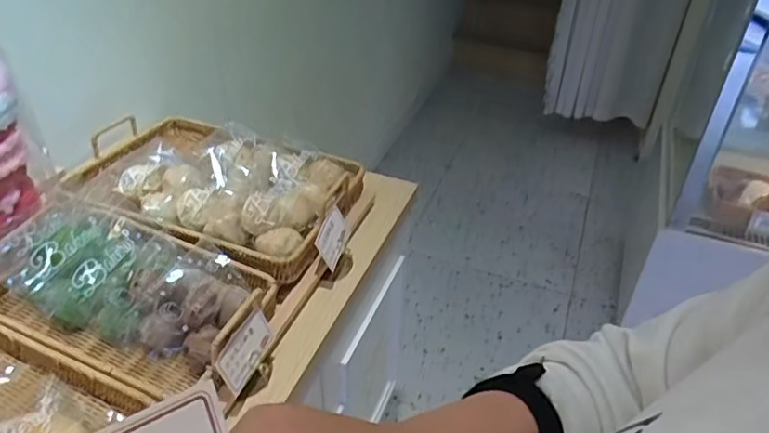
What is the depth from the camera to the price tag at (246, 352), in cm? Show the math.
Opposite edges: (266, 319), (224, 381)
Real size parallel to the image plane ≈ 8.5 cm
Size in the image = √((266 - 224)² + (381 - 319)²) = 75 px
Focal length ≈ 570 px
Distance from the camera = focal length × real size / size in the image = 570 × 8.5 / 75 = 64.6 cm
